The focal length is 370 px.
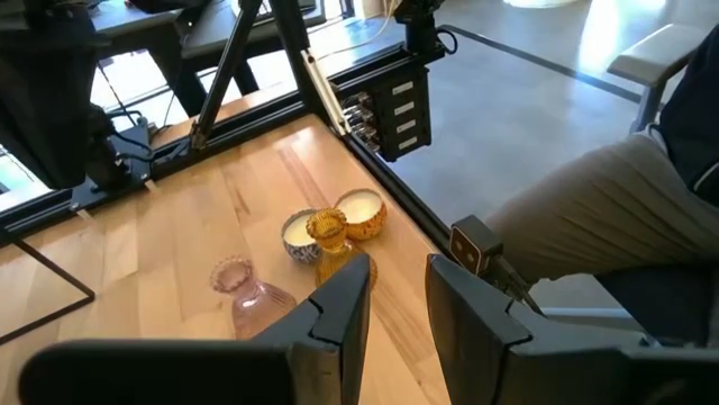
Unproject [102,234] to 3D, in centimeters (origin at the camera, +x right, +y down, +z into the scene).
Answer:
(-38.7, 4.2, 53.6)

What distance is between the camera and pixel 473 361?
7.0 cm

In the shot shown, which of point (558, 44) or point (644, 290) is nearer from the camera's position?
point (644, 290)

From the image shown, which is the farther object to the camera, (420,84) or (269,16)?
(269,16)

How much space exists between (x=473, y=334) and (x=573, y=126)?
204.5 centimetres

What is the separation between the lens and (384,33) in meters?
2.945

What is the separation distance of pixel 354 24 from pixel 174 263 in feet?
10.445

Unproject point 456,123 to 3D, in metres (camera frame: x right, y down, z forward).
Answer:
(0.512, -0.454, 1.987)

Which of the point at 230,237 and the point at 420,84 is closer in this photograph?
the point at 230,237

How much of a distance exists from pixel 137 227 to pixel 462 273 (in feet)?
1.862

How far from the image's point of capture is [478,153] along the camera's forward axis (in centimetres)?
177.4

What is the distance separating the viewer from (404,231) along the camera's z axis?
43.5 cm

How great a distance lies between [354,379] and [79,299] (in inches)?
20.61

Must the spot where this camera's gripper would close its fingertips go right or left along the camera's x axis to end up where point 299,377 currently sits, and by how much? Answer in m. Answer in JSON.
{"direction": "left", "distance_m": 0.017}

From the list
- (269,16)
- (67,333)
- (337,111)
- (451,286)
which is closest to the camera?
(451,286)

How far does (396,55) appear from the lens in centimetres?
72.5

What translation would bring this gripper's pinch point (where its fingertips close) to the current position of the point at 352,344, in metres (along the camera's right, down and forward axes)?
(-0.012, 0.007, -0.040)

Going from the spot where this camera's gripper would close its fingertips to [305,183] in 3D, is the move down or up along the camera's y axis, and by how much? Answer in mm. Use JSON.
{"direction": "up", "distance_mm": 52}

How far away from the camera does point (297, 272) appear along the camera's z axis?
0.421 m

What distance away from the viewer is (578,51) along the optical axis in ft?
7.531

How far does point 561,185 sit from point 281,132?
1.702 ft

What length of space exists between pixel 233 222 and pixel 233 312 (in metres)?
0.144

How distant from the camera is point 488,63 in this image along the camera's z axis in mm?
2401

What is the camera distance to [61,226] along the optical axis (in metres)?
0.568

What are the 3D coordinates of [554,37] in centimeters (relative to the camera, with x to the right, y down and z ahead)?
(132.4, -116.5, 249.2)

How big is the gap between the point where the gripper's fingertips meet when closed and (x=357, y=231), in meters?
0.306

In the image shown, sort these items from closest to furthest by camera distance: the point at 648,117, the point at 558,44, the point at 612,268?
the point at 612,268, the point at 648,117, the point at 558,44
